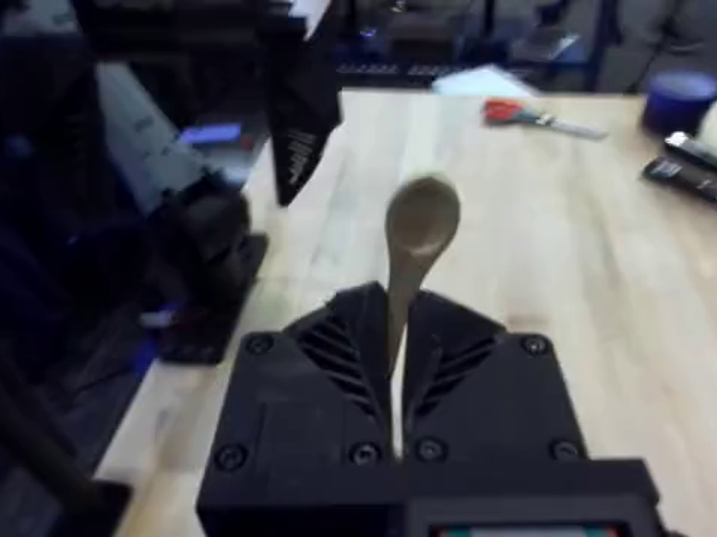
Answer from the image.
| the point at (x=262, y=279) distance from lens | 63.2 centimeters |
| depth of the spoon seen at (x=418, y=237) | 18.7 centimeters |
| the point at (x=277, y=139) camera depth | 34.0 centimeters |
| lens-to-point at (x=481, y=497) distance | 10.5 centimeters |
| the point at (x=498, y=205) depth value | 70.6 centimeters |
